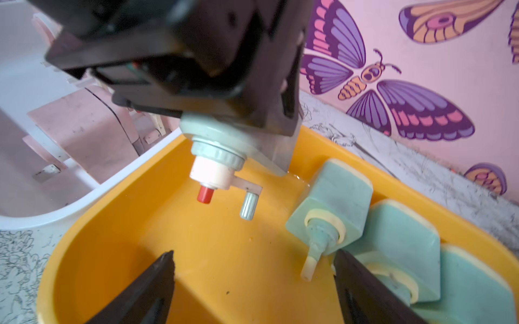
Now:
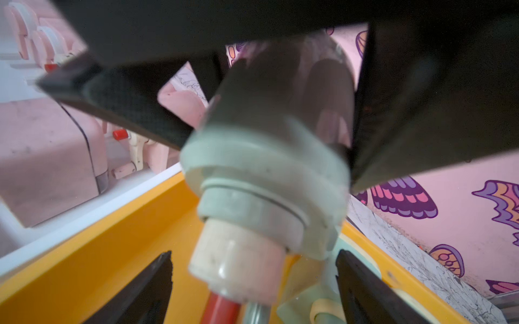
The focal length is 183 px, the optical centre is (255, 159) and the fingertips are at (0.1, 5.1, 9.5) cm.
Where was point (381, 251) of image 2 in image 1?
[381, 172]
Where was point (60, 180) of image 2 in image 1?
[109, 148]
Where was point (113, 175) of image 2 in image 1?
[145, 141]
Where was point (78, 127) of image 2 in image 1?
[107, 107]
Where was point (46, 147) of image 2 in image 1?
[92, 125]
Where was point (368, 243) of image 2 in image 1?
[367, 166]
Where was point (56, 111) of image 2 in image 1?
[90, 98]
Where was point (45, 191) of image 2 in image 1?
[102, 157]
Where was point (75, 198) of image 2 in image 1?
[124, 160]
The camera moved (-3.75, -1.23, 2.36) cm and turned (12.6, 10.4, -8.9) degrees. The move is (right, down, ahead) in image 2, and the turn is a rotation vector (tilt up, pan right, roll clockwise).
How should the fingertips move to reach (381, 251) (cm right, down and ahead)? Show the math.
Same point in image 1: (381, 172)
Lens distortion: small
Without the rotation = (381, 172) rotated by (-12.6, -10.4, 8.9) degrees = (336, 227)
Parallax in x = 336 - 381 = -45 px
Pixels from centre = 336 - 255 = 81 px
Depth = (focal length * move right - pixels from centre * move ahead) / parallax = (183 * (-3.75) - 81 * 2.36) / (-45) = (-686.25 - 191.16) / (-45) = -877.41 / (-45) = 19.5 cm
Right of the camera: about 13.5 cm
Down from the camera: about 9.2 cm
Offset = (right, down, depth) - fingertips = (13.5, 9.2, 19.5) - (0.1, 5.1, 9.5) = (13.4, 4.1, 10.0) cm
Is that point where the fingertips would close? no
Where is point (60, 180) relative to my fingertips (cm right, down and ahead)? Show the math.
Same point in image 1: (109, 148)
Lens distortion: small, but non-square pixels can throw off triangulation
Depth: about 13.5 cm
Right of the camera = (x - centre x) * depth / focal length = (60 - 255) * 13.5 / 183 = -14.4 cm
Down from the camera = (y - centre y) * depth / focal length = (180 - 159) * 13.5 / 183 = 1.5 cm
Offset = (right, down, depth) - fingertips = (-14.4, 1.5, 13.5) - (0.1, 5.1, 9.5) = (-14.5, -3.6, 4.0) cm
Is that point where the fingertips would close? no
